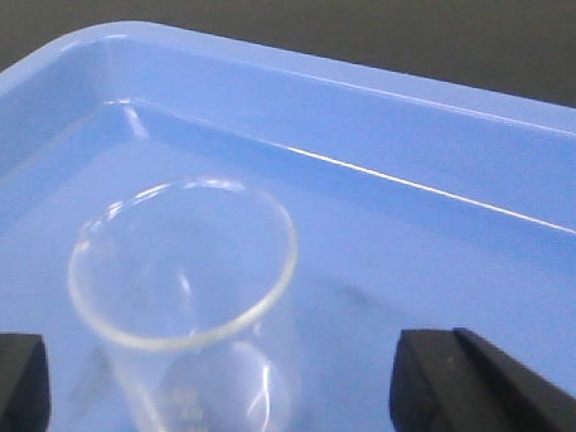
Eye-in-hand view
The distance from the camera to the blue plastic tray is 21.2cm.
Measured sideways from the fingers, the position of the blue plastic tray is 7.8cm right.
